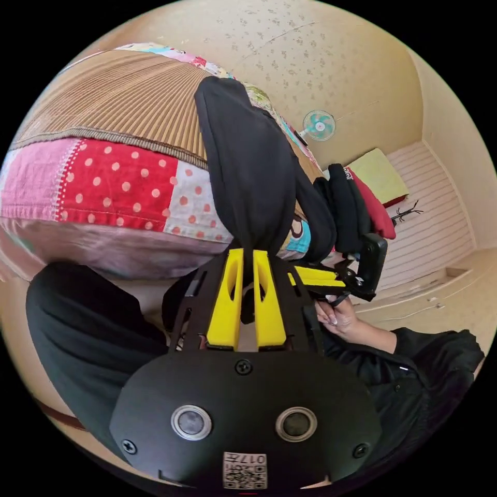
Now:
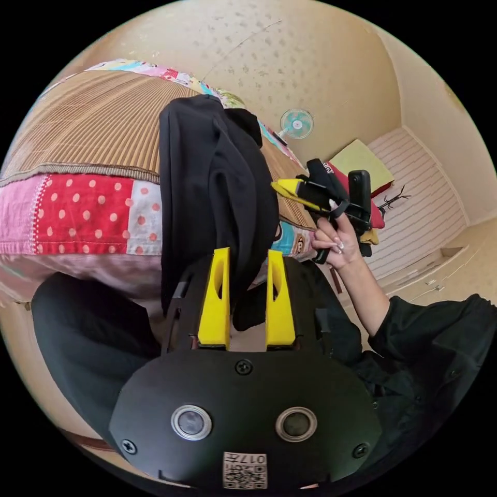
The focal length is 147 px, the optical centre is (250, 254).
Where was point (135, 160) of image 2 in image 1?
[179, 141]
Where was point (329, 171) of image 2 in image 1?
[348, 177]
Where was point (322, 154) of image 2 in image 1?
[340, 159]
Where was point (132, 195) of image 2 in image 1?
[177, 174]
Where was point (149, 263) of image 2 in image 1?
[182, 244]
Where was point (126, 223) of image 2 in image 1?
[168, 201]
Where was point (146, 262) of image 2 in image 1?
[179, 243]
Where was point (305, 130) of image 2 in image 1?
[327, 132]
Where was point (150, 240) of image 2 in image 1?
[189, 222]
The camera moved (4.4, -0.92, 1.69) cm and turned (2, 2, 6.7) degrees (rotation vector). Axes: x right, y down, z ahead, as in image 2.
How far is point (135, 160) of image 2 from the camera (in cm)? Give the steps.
Match in image 1: (179, 141)
Lens distortion: too large to triangulate
Depth by eye: about 15.8 cm
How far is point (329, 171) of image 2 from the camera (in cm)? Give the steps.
Match in image 1: (348, 177)
Lens distortion: too large to triangulate
Depth by eye: about 69.0 cm
